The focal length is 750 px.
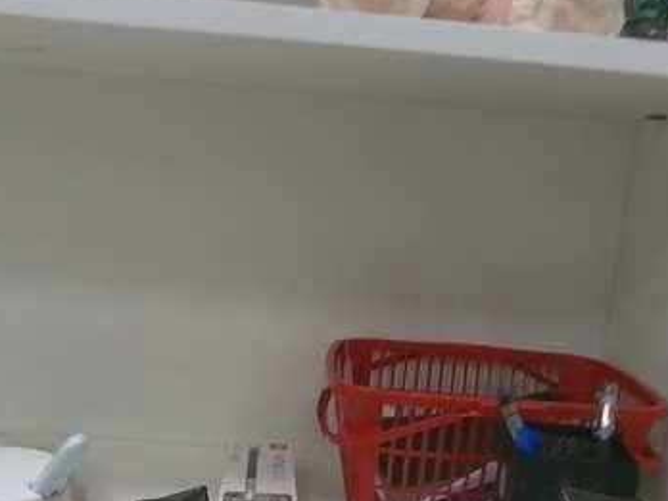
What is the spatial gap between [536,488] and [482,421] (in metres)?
0.091

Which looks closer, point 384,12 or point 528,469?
point 528,469

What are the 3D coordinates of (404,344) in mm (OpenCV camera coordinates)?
(63, 86, 673)

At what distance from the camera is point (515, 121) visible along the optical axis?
2.191 feet

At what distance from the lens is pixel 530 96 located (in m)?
0.560

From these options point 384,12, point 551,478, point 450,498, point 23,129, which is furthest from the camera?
point 23,129

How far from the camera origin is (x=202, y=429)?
694 millimetres

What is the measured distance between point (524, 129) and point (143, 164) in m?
0.335

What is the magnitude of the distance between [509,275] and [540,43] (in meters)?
0.293

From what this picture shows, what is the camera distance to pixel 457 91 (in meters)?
0.570

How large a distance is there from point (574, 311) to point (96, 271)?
0.436 m

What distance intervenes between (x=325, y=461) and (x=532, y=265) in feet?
0.852

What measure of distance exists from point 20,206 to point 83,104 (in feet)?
0.349

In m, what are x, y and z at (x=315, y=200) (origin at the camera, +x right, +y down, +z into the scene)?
(-0.016, -0.043, 0.673)

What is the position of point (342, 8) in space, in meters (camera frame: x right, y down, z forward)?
(0.005, -0.143, 0.465)

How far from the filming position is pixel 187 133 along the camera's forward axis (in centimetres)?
66.8

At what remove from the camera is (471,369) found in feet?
2.227

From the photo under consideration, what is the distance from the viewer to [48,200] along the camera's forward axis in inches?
26.51

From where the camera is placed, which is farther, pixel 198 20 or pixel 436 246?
pixel 436 246

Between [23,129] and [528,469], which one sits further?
[23,129]

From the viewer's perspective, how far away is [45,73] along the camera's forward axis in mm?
663

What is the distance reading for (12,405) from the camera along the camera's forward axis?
2.267 feet

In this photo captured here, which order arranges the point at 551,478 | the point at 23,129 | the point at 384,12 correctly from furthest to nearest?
the point at 23,129 > the point at 384,12 > the point at 551,478
